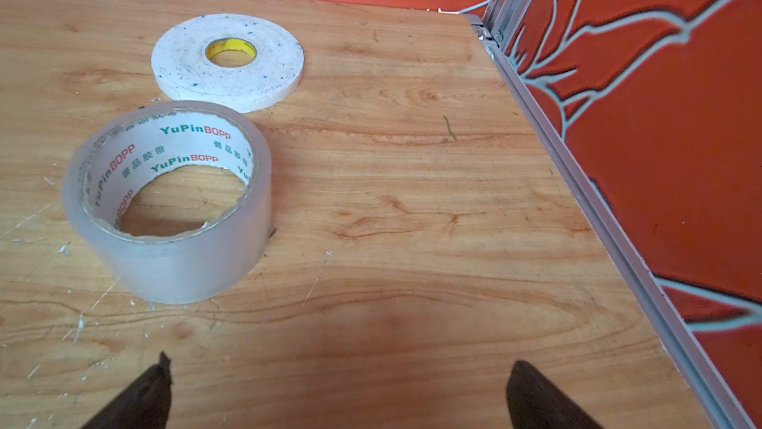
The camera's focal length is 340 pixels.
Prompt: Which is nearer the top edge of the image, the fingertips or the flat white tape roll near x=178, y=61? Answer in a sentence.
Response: The flat white tape roll near x=178, y=61 is nearer the top of the image than the fingertips.

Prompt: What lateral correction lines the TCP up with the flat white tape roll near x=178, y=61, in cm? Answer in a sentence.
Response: The lateral move that lines the hand up with the flat white tape roll near x=178, y=61 is 13.7 centimeters to the left.

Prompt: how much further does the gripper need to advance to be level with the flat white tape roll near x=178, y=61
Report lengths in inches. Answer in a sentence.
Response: Measured along the approach axis, the fingertips are short of the flat white tape roll near x=178, y=61 by 9.3 inches.

